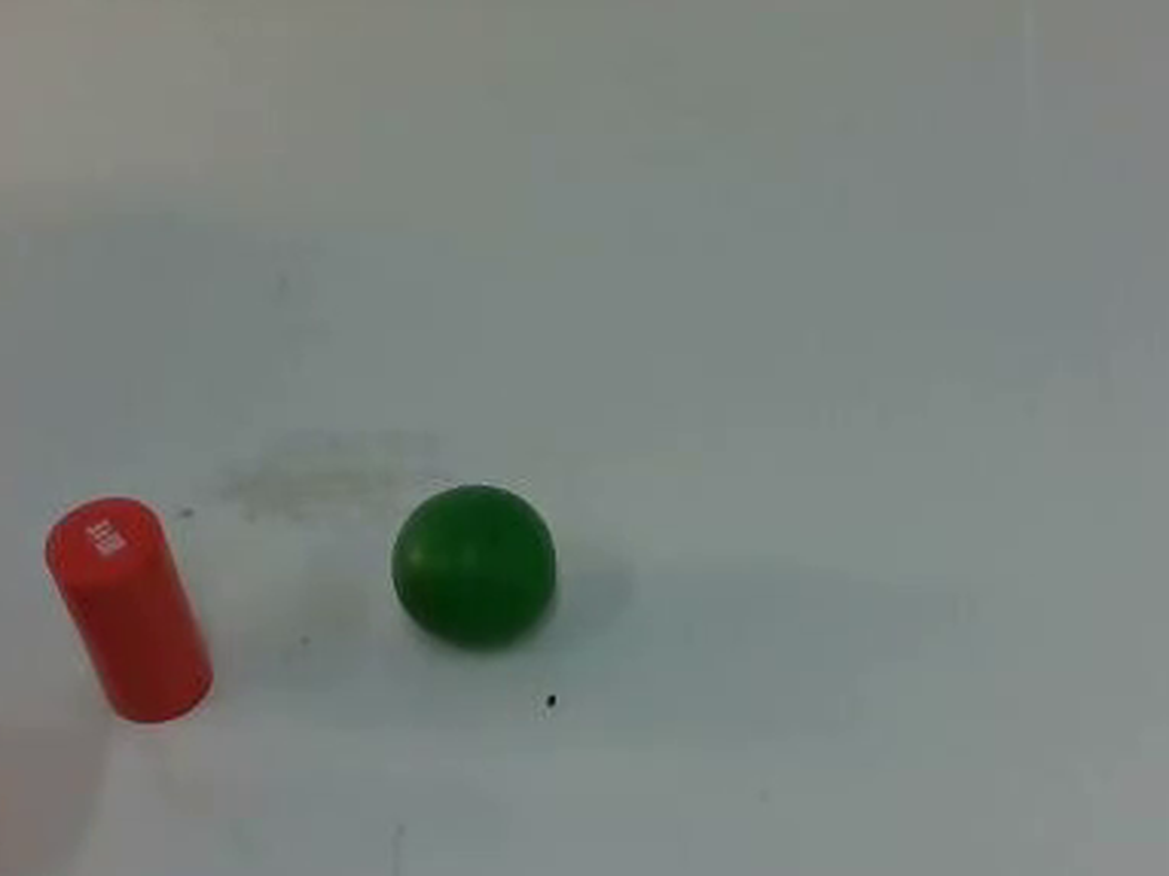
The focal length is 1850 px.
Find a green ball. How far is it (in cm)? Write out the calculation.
Position in the image: (471, 550)
Opposite edges: (392, 567), (553, 567)
Size in the image = 553 − 392 = 161 px
Real size ≈ 4.3 cm
Distance from the camera = focal length × real size / size in the image = 1850 × 4.3 / 161 = 49.4 cm
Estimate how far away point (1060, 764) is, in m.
0.477
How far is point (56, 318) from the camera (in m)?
0.608
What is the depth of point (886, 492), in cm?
54.2
